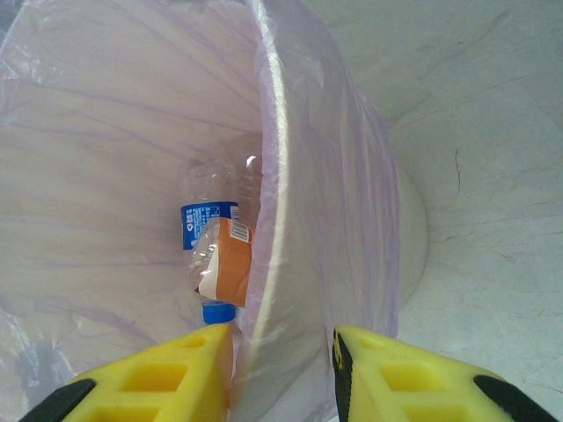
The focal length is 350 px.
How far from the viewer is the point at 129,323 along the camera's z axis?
10.97 inches

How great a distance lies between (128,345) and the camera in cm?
26.9

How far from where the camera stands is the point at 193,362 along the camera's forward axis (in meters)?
0.070

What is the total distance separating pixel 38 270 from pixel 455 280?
350 mm

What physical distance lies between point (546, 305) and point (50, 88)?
41.6 cm

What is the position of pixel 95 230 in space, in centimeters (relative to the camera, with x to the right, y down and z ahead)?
(-14.8, 1.5, 28.0)

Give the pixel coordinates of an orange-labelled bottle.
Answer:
(230, 265)

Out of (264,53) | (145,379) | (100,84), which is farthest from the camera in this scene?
(100,84)

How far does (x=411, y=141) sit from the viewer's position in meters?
0.362

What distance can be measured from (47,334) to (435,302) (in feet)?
1.067

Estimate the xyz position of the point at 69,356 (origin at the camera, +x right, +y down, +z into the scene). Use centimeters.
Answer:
(-14.4, 10.0, 23.6)

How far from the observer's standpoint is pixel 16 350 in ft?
0.722

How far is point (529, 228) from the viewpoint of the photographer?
0.975ft

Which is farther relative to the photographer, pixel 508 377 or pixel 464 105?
pixel 464 105

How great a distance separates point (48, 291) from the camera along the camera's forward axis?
0.249 meters

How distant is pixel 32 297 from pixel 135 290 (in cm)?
7.4

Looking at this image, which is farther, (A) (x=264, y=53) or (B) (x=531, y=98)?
(B) (x=531, y=98)

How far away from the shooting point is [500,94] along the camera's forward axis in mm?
321
